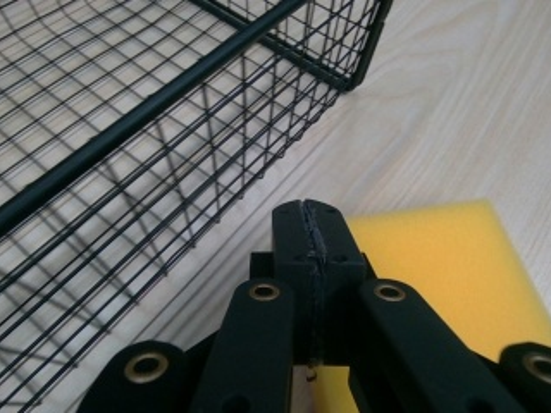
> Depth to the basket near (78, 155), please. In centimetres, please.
6.1
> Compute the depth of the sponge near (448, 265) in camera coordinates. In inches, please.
5.4
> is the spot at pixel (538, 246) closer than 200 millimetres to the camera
Yes.
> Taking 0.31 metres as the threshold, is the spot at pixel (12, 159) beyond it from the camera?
No.
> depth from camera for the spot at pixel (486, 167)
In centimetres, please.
16.8
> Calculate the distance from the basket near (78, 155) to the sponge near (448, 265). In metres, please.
0.127
